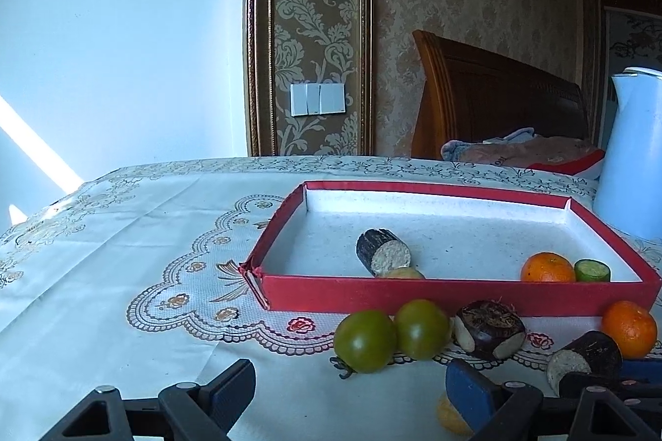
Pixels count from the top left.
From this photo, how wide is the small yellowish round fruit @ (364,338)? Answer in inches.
Around 1.3 in
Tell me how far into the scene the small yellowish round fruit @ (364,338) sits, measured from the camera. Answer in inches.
Around 7.4 in
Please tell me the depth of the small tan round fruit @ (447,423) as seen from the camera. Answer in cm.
Around 16.1 cm
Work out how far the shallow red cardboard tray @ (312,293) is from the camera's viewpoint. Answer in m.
Around 0.231 m
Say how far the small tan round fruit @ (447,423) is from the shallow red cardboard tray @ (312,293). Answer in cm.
Around 11.5 cm
